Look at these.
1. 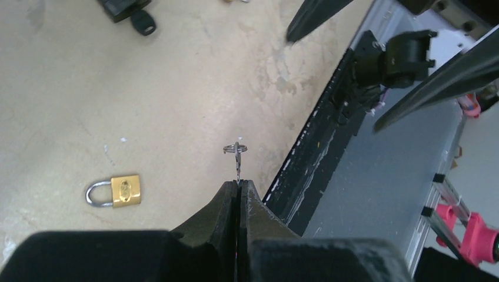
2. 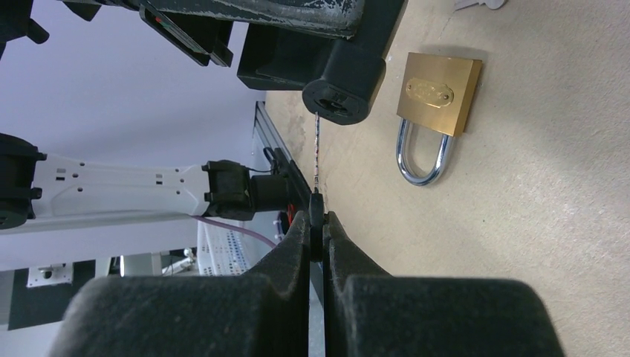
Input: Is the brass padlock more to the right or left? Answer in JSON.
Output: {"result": "right"}
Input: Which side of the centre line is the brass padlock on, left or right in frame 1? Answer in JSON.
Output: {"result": "left"}
